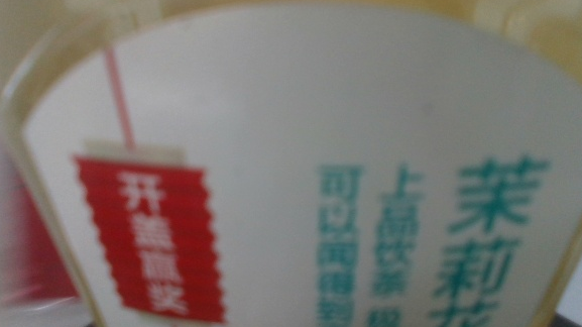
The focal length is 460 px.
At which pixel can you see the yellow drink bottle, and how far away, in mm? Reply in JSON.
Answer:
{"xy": [309, 169], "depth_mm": 74}

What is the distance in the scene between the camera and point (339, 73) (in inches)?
2.92

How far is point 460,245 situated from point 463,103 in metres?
0.031

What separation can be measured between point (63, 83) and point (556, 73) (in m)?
0.208

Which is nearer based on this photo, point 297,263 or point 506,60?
point 297,263

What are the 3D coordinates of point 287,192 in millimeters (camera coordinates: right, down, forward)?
(0, 5, 72)

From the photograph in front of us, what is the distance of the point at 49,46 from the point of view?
0.535 feet

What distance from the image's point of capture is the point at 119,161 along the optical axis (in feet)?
0.279

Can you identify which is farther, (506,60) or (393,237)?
(506,60)

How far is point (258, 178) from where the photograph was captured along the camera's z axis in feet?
0.244

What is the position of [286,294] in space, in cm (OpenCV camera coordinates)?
(-0.1, 2.0, 7.0)

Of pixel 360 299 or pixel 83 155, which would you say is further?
pixel 83 155

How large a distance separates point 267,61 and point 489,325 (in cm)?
6.2

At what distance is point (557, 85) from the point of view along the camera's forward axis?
214mm

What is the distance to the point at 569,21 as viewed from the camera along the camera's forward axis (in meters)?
0.210

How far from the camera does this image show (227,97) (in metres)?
0.076

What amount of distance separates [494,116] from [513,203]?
0.025 meters

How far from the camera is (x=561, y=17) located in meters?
0.209
